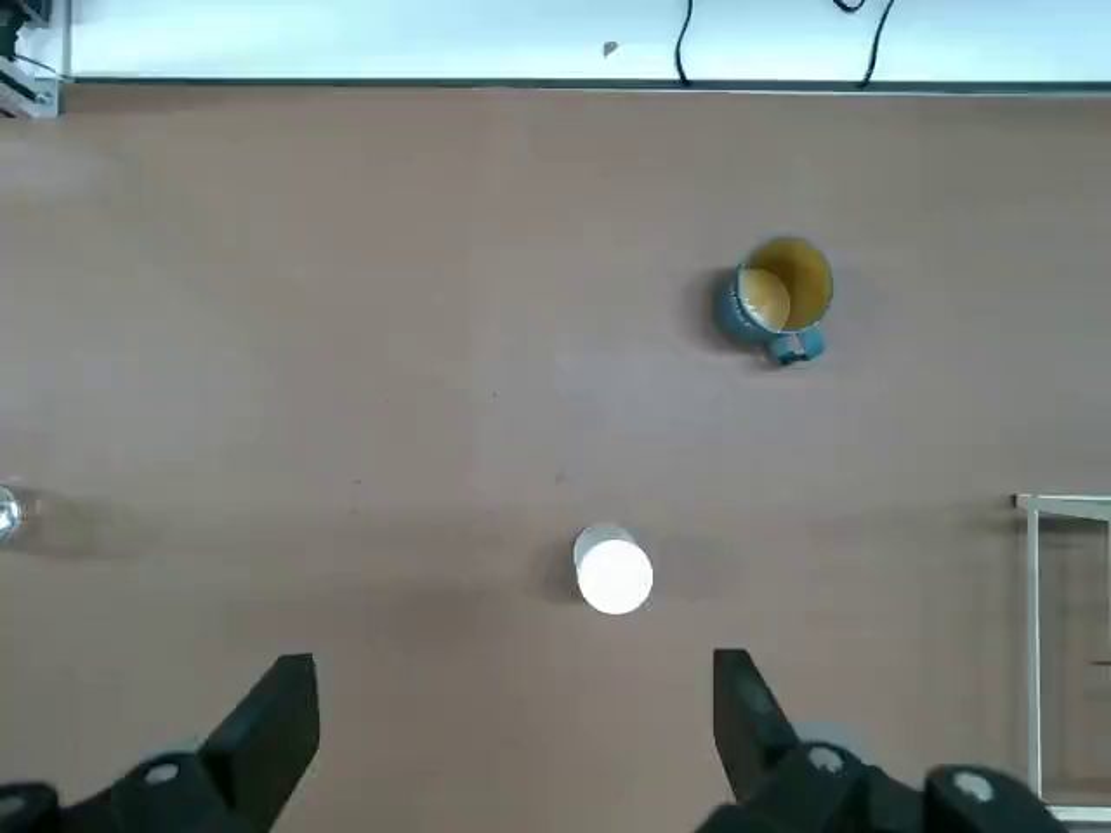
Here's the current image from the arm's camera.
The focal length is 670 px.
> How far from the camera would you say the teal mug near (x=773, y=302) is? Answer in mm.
643
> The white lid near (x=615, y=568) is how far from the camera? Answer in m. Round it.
0.53
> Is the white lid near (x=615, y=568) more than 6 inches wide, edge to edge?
No
